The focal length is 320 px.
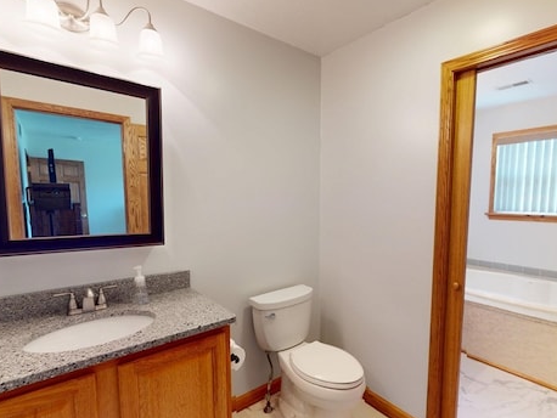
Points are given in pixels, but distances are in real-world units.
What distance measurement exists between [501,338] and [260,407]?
1.87 metres

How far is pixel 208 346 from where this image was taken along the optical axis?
1316 mm

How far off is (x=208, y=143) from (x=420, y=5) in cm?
132

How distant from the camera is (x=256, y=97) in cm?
200

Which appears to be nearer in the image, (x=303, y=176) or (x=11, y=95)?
(x=11, y=95)

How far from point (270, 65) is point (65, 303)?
1.66 meters

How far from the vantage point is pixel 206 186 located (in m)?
1.85

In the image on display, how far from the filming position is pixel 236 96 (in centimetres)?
193

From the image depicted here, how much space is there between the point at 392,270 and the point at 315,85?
135 cm

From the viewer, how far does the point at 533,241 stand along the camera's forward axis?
9.66 ft

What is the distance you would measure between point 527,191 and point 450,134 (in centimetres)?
227

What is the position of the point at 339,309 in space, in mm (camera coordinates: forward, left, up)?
(2201, -445, -710)

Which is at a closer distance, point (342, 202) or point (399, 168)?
point (399, 168)

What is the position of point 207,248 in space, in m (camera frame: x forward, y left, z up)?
(1.87, 0.39, -0.23)

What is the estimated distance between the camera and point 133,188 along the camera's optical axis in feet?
5.27

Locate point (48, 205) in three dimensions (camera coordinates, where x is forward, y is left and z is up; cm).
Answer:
(143, 92, 1)

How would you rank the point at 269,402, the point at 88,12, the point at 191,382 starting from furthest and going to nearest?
1. the point at 269,402
2. the point at 88,12
3. the point at 191,382

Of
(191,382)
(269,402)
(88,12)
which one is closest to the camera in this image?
(191,382)

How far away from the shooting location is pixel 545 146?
2.94 meters

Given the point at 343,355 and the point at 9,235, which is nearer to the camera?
the point at 9,235

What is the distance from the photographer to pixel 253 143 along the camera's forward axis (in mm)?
2002

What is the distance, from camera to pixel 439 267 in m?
1.59

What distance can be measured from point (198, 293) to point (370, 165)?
4.03ft
